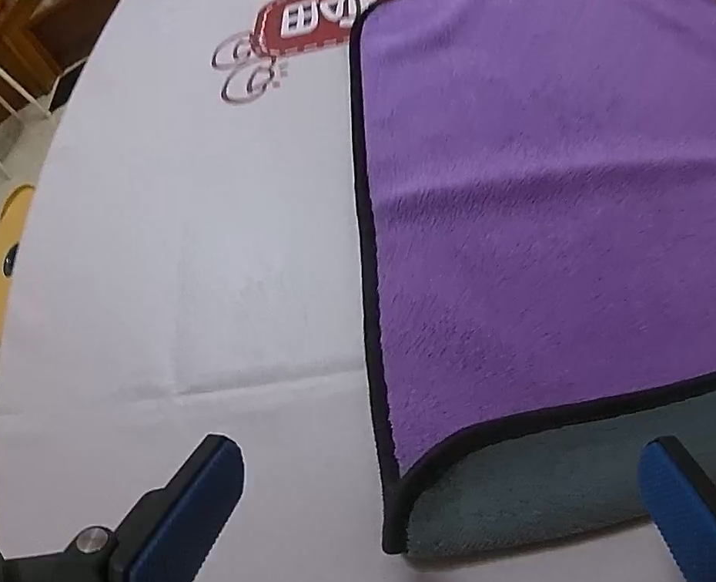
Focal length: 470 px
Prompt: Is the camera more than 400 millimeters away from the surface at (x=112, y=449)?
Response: No

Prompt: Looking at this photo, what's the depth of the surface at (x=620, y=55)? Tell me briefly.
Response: Looks like 231 millimeters.

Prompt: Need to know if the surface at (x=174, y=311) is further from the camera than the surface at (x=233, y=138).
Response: No

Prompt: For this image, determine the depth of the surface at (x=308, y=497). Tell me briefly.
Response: About 184 millimeters from the camera.

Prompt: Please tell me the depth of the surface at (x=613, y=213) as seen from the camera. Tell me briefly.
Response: Close to 195 millimeters.

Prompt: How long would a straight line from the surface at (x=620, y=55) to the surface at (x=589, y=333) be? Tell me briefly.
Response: 183 millimeters or so.

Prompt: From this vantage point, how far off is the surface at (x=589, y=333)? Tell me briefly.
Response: Somewhere near 178 millimeters.

